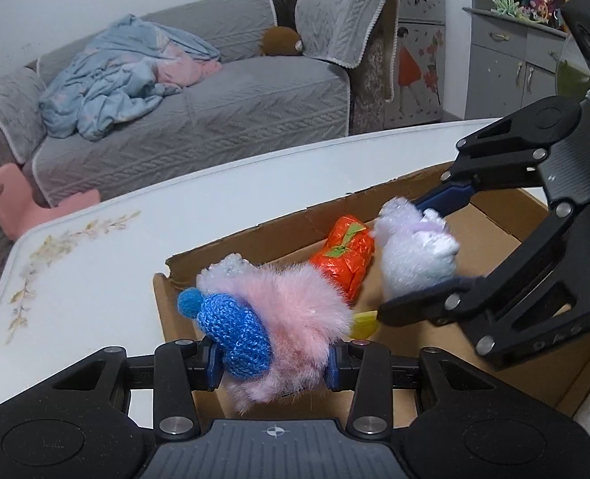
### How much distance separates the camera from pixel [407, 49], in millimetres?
Estimated at 1274 millimetres.

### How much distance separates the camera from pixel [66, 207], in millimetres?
Estimated at 858 millimetres.

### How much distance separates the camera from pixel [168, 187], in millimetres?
Estimated at 390 millimetres.

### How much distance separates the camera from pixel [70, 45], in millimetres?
Estimated at 1022 millimetres.

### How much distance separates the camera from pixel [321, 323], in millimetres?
Estimated at 120 millimetres.

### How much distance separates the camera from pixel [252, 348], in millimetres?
Estimated at 111 millimetres.

